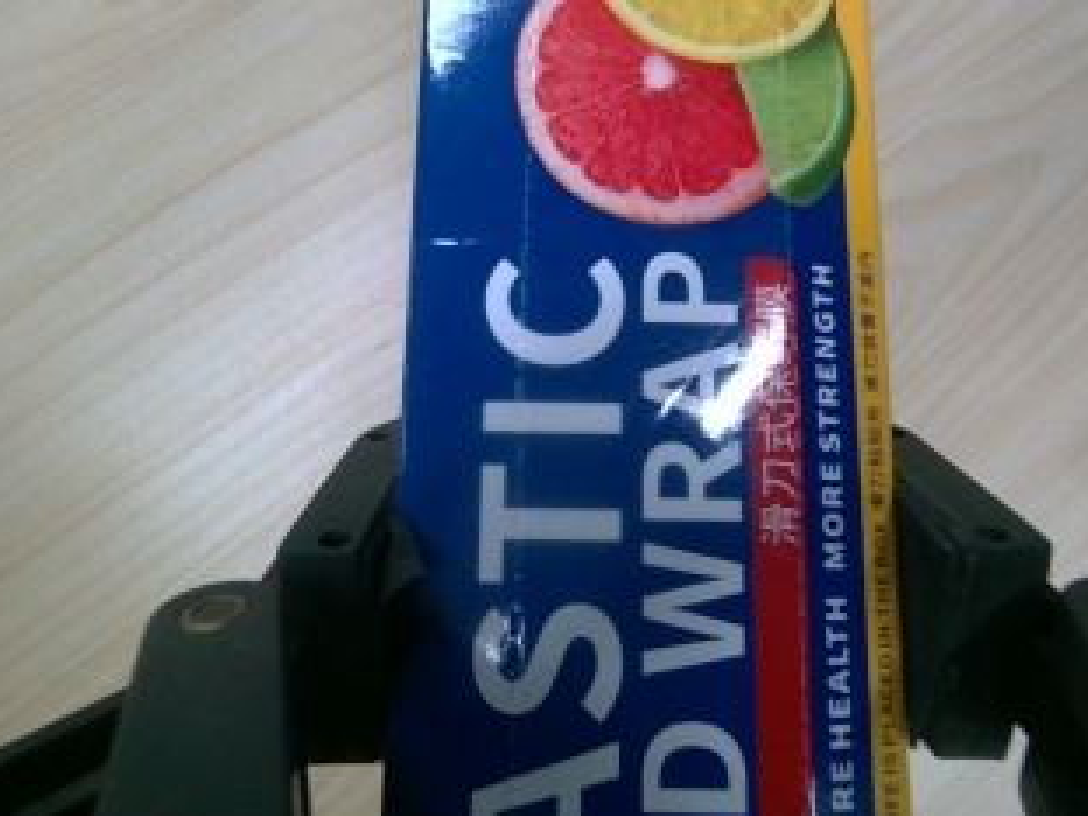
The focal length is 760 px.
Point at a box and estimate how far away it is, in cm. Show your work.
Pixel: (652, 684)
Opposite edges: (404, 420), (886, 420)
Size in pixels = 886 - 404 = 482 px
True size: about 5.3 cm
Depth = focal length * true size / size in pixels = 760 * 5.3 / 482 = 8.4 cm
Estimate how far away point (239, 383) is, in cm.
19.3
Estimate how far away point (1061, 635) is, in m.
0.067
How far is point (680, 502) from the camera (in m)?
0.080
